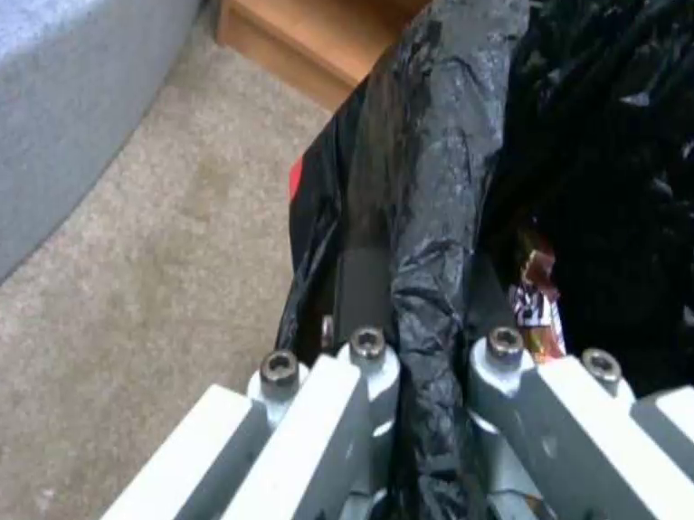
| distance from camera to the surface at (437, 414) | 3.5 in |
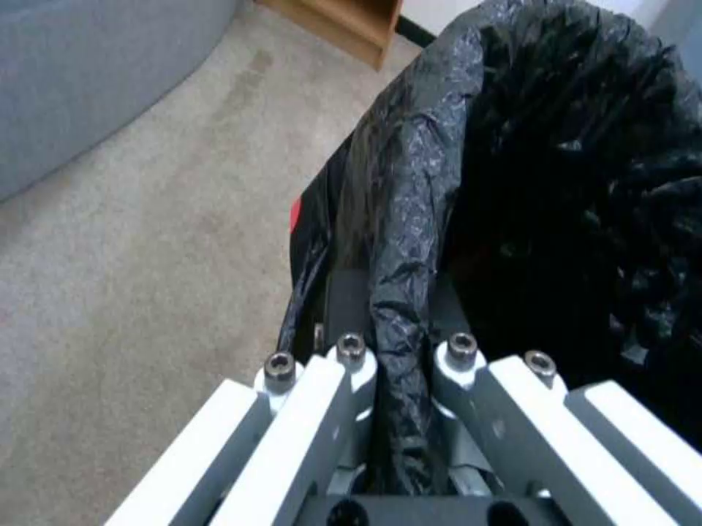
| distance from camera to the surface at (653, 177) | 7.1 in |
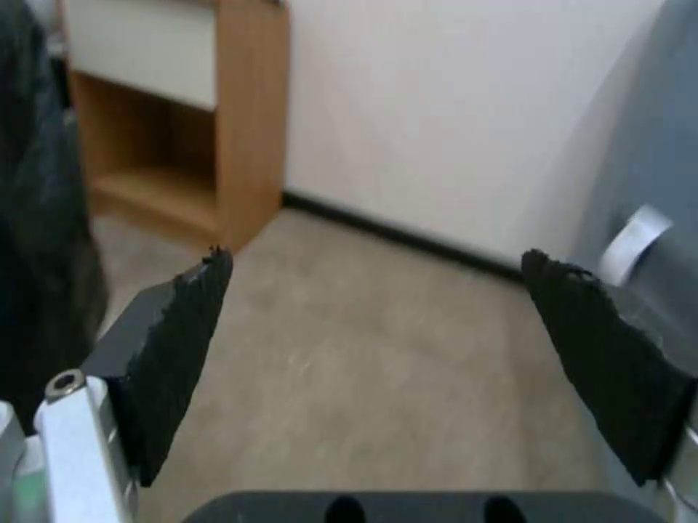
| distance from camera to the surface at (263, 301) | 30.4 in |
